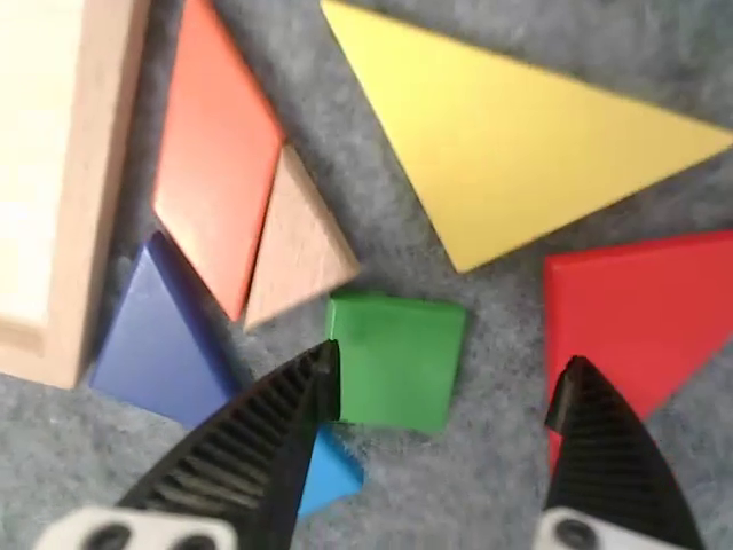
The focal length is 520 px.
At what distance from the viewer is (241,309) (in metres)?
0.129

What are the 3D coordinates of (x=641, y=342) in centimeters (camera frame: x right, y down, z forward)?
(6.9, 1.8, 12.9)

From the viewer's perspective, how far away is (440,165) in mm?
116

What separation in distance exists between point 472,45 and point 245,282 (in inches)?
2.93

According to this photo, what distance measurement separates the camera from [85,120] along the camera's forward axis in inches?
4.36

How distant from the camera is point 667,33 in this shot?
0.365 feet

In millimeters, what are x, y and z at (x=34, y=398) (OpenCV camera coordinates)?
(-92, 36, 147)

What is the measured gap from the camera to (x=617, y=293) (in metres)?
0.124

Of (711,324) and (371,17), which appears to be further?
(711,324)

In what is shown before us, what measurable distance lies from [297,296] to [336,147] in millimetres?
36

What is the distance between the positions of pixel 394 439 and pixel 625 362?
0.212ft

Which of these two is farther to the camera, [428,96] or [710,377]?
[710,377]

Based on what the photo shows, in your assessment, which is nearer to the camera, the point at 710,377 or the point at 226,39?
the point at 226,39

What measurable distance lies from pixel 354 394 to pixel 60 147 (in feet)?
0.302

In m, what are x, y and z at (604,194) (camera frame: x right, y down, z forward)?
(0.055, -0.017, 0.117)

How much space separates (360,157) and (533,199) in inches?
1.61

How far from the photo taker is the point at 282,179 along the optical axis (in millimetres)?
116

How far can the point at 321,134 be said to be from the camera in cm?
12.1

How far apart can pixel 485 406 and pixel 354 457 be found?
4.0 cm

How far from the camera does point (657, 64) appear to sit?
4.46 inches

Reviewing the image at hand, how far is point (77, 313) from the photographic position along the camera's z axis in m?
0.128
